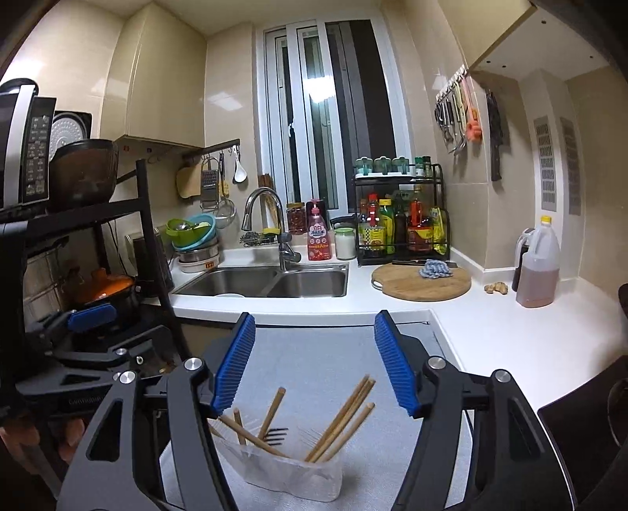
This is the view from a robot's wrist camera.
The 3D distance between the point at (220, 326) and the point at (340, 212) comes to 31.7 inches.
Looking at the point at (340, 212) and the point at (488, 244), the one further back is the point at (340, 212).
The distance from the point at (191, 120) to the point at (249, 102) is 12.7 inches.
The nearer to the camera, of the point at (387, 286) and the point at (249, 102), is the point at (387, 286).
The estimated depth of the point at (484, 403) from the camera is 2.4 inches.
